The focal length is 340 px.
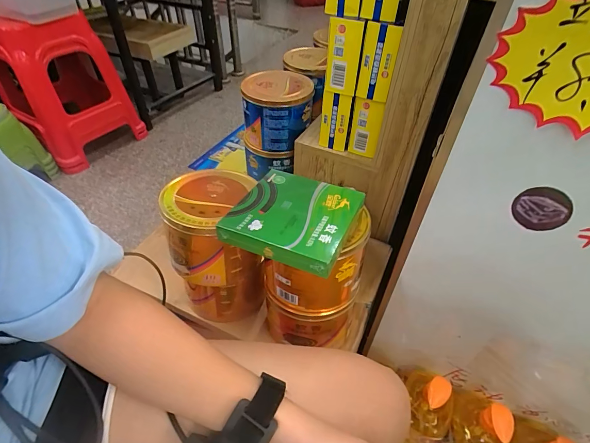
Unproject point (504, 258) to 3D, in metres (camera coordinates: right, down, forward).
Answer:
(0.264, 0.047, 0.426)

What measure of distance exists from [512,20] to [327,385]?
0.366m

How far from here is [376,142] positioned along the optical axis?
57.9 centimetres

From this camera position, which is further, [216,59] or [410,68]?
[216,59]

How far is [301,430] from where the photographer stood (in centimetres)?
25.9

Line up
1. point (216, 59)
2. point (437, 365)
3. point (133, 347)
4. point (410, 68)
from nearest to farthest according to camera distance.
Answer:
point (133, 347)
point (410, 68)
point (437, 365)
point (216, 59)

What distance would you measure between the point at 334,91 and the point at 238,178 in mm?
218

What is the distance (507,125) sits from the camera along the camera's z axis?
322 mm

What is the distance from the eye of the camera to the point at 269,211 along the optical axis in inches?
15.53

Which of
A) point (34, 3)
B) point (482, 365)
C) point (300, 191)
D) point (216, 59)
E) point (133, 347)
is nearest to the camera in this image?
point (133, 347)

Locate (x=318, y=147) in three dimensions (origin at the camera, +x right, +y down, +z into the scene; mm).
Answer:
(43, -136, 619)

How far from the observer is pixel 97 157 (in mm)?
1407

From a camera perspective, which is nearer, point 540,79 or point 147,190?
point 540,79

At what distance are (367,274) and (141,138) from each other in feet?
4.429

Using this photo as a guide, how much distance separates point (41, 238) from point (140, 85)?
1.681 m

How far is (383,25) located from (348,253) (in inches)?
12.69

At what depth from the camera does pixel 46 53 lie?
1182mm

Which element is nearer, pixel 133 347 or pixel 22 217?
pixel 22 217

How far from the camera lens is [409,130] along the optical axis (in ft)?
1.754

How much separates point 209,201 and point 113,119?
1247 millimetres

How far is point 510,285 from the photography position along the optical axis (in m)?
0.447

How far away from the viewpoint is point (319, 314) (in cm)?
44.4

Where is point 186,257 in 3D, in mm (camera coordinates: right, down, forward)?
(-141, 47, 440)
